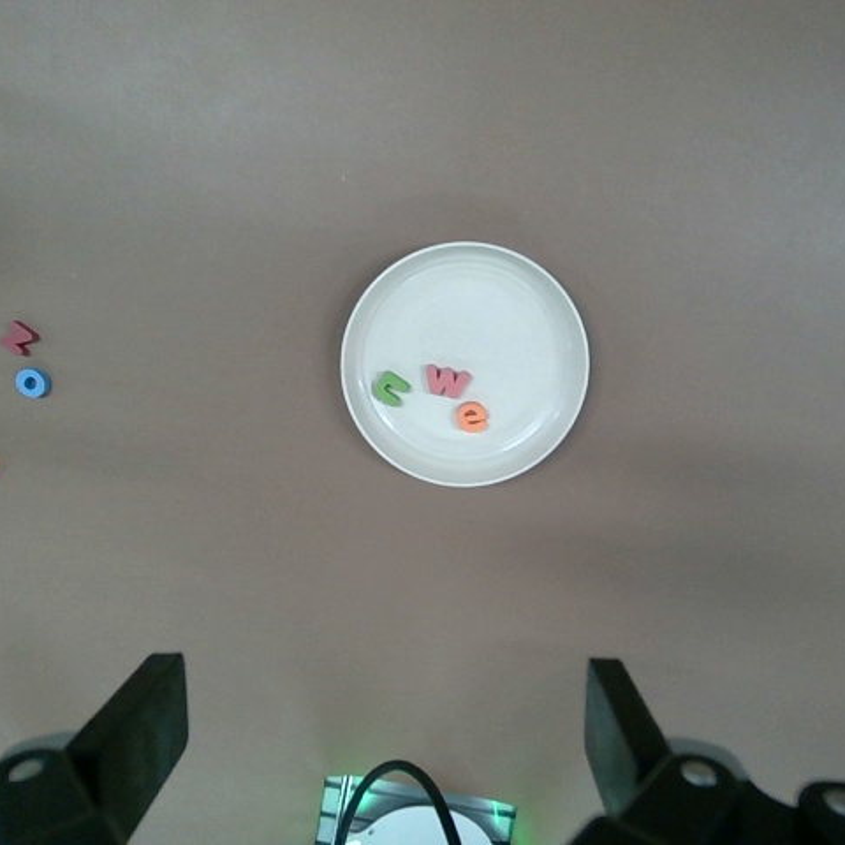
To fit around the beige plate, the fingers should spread 19.8 centimeters.
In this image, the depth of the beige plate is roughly 53.9 centimeters.
